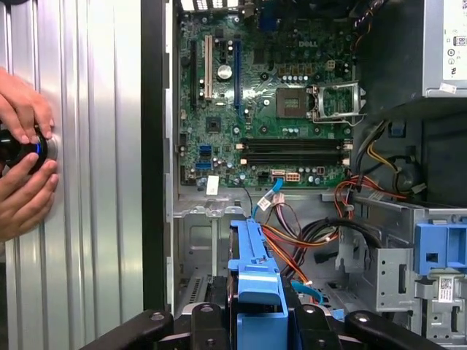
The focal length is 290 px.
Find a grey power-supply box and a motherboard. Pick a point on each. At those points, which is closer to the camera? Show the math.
Grey power-supply box: at (412, 51), depth: about 28.2 cm
Motherboard: at (255, 127), depth: about 40.8 cm
Compare the depths: 28.2 < 40.8
Answer: grey power-supply box
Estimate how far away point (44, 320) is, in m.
0.432
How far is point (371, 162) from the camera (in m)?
0.418
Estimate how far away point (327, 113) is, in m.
0.405
